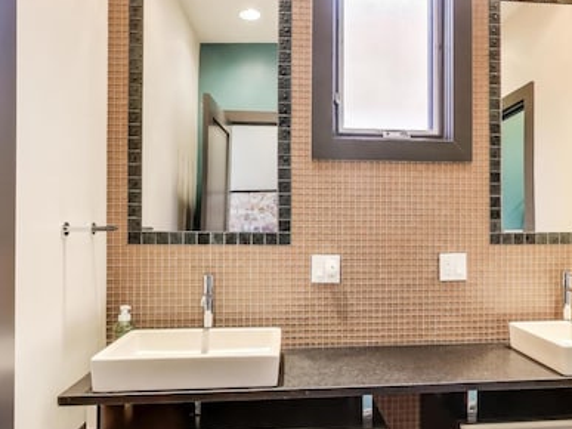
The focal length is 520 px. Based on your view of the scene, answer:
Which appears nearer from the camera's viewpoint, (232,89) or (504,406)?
(504,406)

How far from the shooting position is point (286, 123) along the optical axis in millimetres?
2015

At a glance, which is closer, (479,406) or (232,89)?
(479,406)

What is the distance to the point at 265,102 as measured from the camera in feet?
6.64

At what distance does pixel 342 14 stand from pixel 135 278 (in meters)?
1.31

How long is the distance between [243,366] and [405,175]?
0.96m

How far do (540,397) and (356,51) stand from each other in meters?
1.47

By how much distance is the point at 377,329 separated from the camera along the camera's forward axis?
2.03 m

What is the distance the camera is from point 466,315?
2.03m

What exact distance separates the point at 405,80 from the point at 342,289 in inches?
35.5

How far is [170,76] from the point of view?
2.04 meters

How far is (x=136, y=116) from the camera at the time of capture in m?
2.01

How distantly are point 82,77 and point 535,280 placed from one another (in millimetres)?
1825

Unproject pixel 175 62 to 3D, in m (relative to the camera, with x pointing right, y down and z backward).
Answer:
(-0.42, -0.59, -2.04)

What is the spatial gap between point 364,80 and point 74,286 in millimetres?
1307

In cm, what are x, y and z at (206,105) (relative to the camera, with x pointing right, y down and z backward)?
(-30, -42, -205)

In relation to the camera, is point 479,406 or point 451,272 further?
point 451,272

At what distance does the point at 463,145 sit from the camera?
2005mm

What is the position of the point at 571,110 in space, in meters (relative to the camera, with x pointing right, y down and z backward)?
(1.18, -0.43, -2.03)

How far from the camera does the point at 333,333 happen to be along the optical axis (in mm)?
2033

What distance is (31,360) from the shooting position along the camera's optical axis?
1.42m
